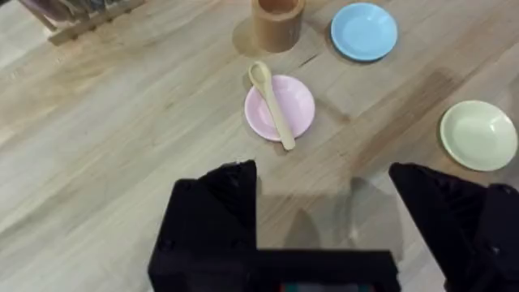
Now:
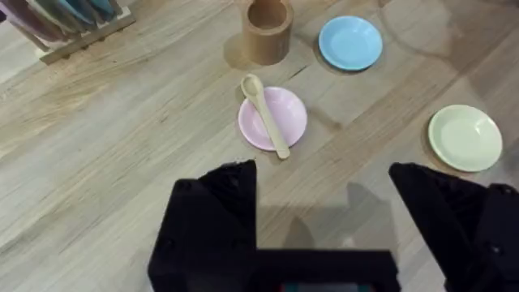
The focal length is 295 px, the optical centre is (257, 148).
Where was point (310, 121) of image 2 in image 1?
[318, 112]
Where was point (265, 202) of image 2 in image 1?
[269, 193]
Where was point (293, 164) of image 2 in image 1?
[299, 155]
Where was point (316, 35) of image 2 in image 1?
[329, 22]
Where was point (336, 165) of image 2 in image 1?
[343, 159]
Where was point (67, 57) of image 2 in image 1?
[75, 38]
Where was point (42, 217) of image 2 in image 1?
[48, 198]
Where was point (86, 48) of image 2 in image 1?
[94, 29]
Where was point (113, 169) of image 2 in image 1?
[118, 153]
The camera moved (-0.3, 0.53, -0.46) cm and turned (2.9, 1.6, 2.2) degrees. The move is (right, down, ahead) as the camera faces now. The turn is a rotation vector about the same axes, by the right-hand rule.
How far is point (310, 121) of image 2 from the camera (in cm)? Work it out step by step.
Match in image 1: (318, 112)
Lens distortion: small
Without the rotation = (318, 112) rotated by (-2.9, -1.6, -2.2) degrees = (308, 125)
Disparity in y = 125 - 121 = 4 px, too small to triangulate
Estimated depth ~ 35.0 cm
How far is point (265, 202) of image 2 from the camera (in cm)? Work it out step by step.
Match in image 1: (269, 193)
Lens distortion: small
Without the rotation = (269, 193) rotated by (-2.9, -1.6, -2.2) degrees = (263, 208)
Disparity in y = 208 - 202 = 6 px, too small to triangulate
Estimated depth ~ 32.2 cm
